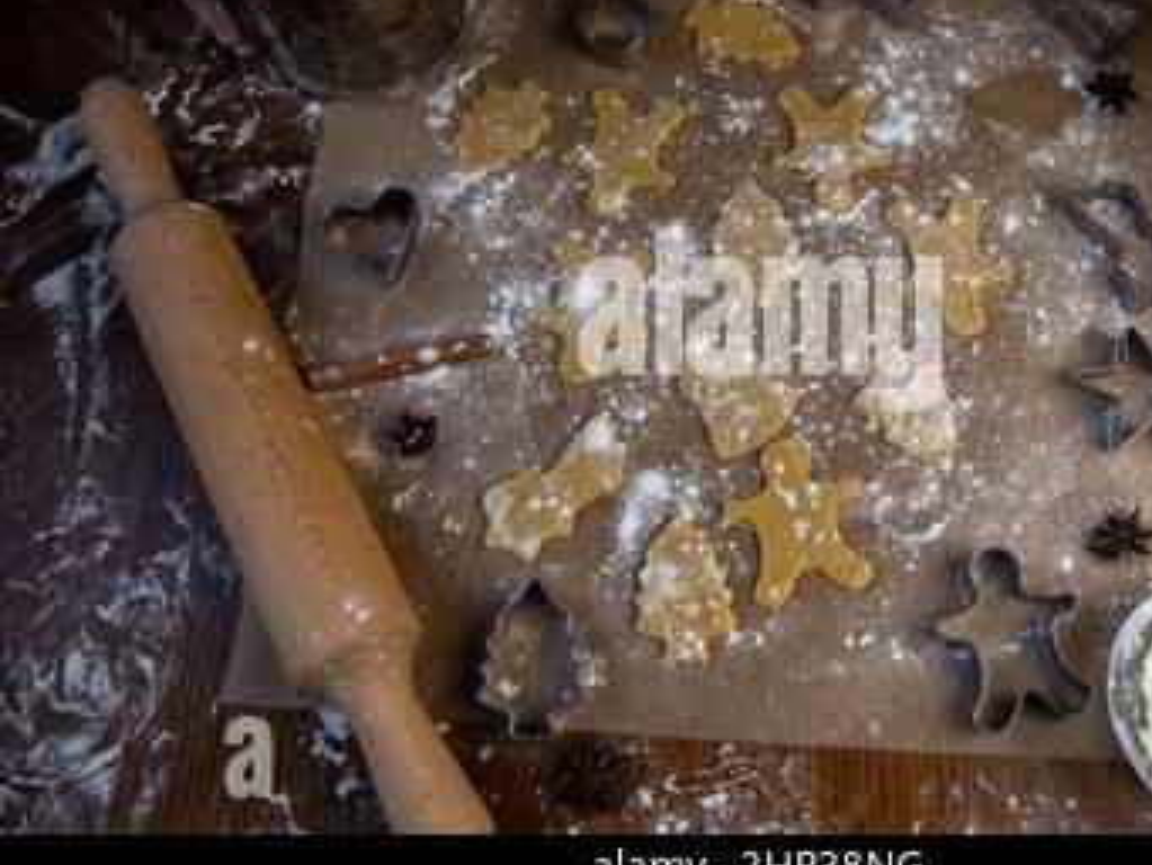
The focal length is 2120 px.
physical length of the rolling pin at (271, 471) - 36.0 cm
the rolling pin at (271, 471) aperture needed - 5.7 cm
